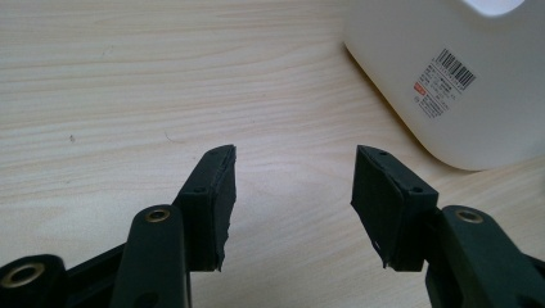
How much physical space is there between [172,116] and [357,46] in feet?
0.495

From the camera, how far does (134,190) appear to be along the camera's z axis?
0.145 meters

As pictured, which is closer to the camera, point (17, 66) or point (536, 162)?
point (17, 66)

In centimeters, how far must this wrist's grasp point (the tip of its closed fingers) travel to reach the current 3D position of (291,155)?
6.2

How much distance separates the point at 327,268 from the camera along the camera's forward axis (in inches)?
5.41

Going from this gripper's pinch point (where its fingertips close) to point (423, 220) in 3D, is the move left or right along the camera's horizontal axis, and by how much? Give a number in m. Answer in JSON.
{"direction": "right", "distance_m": 0.030}

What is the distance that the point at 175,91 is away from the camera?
0.622 feet

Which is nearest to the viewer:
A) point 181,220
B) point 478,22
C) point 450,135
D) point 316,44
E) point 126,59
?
point 181,220

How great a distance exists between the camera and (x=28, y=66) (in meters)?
0.183

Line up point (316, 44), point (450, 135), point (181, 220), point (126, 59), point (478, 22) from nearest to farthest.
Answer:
1. point (181, 220)
2. point (478, 22)
3. point (450, 135)
4. point (126, 59)
5. point (316, 44)

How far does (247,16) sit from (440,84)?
0.179 m

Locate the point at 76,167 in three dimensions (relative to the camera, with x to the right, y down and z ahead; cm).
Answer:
(-10.4, 0.8, 14.8)

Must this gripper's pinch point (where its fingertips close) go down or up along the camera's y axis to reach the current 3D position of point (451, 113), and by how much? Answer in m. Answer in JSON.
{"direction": "up", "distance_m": 0.029}

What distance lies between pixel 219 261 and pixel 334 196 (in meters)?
0.098

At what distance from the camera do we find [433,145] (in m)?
0.177

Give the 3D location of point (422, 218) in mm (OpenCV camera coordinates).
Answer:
(40, 17, 73)

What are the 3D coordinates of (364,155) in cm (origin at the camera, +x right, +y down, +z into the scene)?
(3.2, 0.1, 9.5)

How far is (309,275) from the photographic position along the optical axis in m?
0.134

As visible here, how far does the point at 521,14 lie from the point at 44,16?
0.302 metres

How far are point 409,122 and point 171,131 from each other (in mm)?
156

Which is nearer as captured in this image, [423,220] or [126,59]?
[423,220]

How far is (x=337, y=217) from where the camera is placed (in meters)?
0.155

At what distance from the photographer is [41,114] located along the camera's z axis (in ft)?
0.536

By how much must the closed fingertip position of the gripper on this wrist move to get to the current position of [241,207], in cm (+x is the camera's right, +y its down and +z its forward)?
(-2.7, 2.2, 3.7)

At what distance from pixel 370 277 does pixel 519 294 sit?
9.9cm

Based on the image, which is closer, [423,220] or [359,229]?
[423,220]

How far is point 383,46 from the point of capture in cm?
19.3
